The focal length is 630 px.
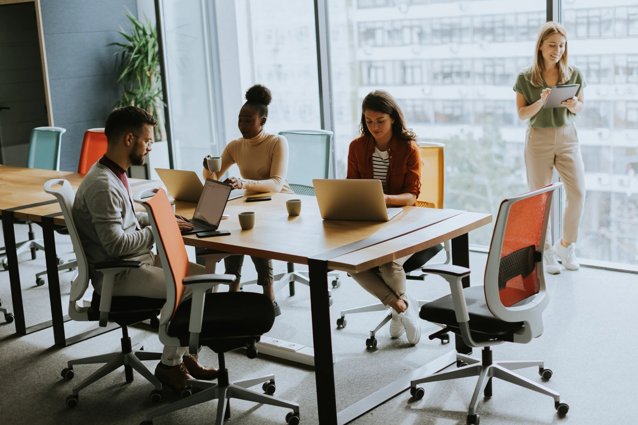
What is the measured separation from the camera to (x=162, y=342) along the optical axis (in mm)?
2408

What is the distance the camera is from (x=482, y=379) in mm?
2570

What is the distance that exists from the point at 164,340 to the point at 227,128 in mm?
4206

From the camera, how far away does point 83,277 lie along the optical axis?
2.71m

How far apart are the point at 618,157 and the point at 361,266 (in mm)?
2822

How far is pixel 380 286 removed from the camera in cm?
308

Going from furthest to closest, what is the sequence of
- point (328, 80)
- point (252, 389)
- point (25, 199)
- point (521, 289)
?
1. point (328, 80)
2. point (25, 199)
3. point (252, 389)
4. point (521, 289)

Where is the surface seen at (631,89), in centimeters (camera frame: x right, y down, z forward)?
(205, -81, 416)

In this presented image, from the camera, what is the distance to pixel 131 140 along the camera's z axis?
2.75 metres

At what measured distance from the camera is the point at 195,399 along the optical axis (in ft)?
8.43

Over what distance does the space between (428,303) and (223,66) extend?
4.31 m

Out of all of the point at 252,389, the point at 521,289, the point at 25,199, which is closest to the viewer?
the point at 521,289

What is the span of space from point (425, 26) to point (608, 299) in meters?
2.39

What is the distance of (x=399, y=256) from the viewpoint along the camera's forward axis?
2.42 m

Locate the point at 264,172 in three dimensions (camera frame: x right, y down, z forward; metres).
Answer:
(-0.34, -0.25, 3.88)

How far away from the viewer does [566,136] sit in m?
4.21

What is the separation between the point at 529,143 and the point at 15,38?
5.62 metres

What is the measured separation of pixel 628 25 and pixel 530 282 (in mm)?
2451

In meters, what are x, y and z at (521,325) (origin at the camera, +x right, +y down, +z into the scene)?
(0.76, 0.43, 2.38)

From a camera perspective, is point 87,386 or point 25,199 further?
point 25,199

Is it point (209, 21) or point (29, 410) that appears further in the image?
point (209, 21)

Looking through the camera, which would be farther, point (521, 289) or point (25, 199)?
point (25, 199)

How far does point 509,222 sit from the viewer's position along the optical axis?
2281mm
